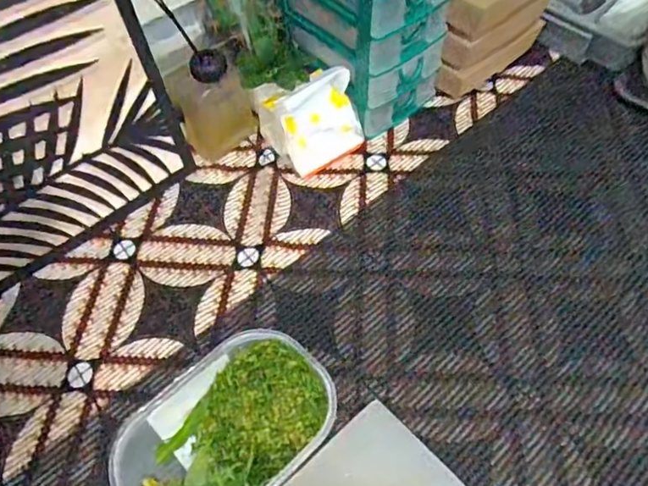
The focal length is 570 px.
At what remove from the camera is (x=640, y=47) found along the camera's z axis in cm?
78.6

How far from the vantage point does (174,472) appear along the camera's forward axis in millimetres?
508

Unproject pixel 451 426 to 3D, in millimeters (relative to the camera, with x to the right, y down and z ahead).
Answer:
(118, 169, 523)

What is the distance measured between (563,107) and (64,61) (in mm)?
632

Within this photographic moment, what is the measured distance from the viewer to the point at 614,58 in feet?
2.685

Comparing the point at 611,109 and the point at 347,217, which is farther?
the point at 611,109

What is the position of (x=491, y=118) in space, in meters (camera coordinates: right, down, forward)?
(0.230, -0.172, 0.779)

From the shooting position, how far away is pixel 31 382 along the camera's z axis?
0.572 m

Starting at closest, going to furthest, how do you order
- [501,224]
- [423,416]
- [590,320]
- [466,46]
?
[423,416] < [590,320] < [501,224] < [466,46]

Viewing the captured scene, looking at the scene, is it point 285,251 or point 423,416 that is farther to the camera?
point 285,251

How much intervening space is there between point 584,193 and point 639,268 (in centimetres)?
12.1

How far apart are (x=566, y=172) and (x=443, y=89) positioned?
0.655 feet

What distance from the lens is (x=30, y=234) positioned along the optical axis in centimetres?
63.4

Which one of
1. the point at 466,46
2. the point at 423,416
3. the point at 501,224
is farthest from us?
the point at 466,46

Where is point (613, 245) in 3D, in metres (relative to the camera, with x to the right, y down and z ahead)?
(0.327, 0.003, 0.639)

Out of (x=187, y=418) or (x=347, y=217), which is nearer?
(x=187, y=418)

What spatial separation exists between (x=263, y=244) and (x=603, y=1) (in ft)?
2.069

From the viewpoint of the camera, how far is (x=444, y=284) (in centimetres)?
62.1

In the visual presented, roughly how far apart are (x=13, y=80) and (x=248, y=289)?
0.311 meters

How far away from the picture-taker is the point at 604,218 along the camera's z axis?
665 millimetres

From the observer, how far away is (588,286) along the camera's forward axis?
613 millimetres

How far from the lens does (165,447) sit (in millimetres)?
520

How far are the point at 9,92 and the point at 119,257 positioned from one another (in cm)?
20.9
